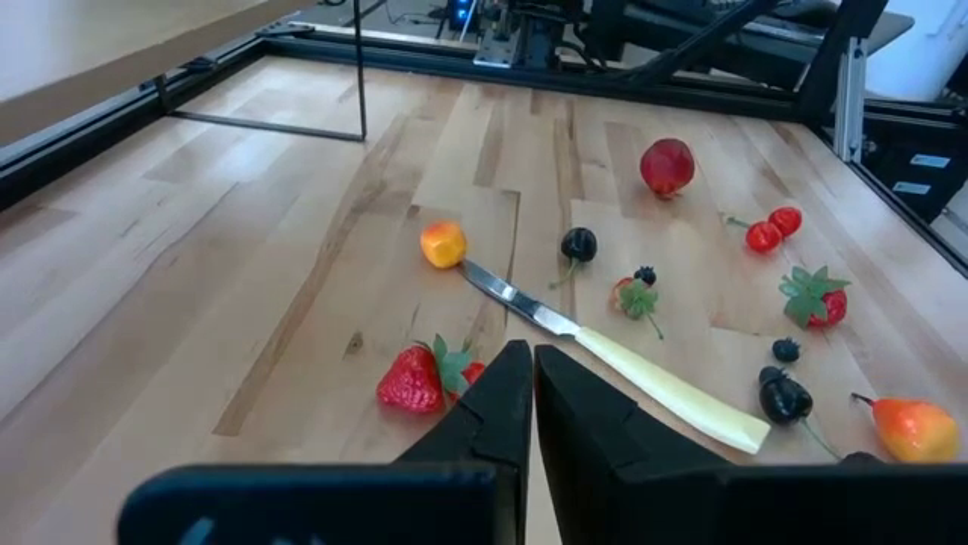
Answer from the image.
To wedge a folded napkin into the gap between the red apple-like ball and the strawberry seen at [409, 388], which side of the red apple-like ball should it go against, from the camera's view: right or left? left
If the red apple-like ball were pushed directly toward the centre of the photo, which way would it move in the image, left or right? left
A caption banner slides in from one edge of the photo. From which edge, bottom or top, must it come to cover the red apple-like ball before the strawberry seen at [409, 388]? top
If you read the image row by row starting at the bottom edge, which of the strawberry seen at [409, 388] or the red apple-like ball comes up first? the strawberry
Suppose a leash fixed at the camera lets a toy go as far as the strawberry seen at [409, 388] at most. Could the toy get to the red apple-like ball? no
